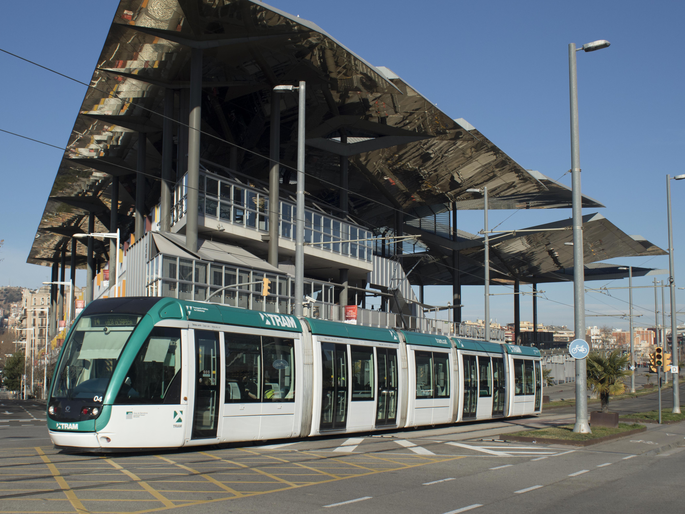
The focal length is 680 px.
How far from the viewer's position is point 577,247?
19.0 meters

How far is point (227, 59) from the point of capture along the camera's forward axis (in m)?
33.7

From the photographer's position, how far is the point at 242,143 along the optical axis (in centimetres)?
4393

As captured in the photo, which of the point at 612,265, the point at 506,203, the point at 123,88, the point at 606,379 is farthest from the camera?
the point at 612,265

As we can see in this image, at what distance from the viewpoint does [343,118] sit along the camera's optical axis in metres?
40.7

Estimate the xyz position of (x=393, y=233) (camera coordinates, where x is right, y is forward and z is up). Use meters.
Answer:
(4.57, 61.08, 2.12)

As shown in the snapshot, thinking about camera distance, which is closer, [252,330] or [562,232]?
[252,330]

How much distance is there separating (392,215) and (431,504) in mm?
54905

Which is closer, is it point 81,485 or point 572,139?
point 81,485

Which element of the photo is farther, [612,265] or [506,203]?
[612,265]

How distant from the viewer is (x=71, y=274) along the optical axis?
7499 cm

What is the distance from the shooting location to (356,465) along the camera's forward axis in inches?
483

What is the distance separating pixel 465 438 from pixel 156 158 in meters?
35.9

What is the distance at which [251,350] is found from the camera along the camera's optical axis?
14297 mm

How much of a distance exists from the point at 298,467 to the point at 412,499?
319 centimetres

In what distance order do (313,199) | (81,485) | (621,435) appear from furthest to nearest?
1. (313,199)
2. (621,435)
3. (81,485)

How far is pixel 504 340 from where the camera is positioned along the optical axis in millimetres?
72016

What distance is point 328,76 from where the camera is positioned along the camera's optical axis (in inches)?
1407

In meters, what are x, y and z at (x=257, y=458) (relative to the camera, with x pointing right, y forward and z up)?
(-1.60, 12.70, -3.76)

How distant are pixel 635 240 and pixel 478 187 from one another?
885 inches

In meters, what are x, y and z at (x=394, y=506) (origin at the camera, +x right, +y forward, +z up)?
(0.64, 8.47, -3.09)

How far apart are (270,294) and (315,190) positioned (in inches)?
917

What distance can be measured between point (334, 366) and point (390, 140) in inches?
1181
